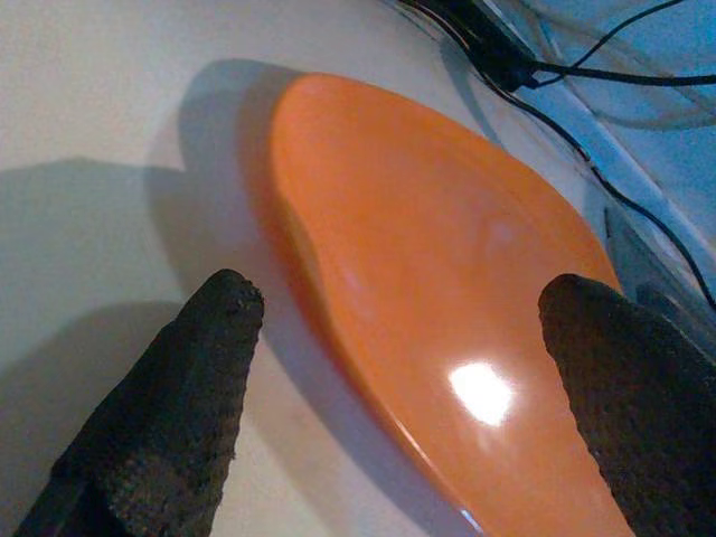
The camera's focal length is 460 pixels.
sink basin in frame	NO
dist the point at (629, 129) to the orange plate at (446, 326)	42.2 cm
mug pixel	no mug visible
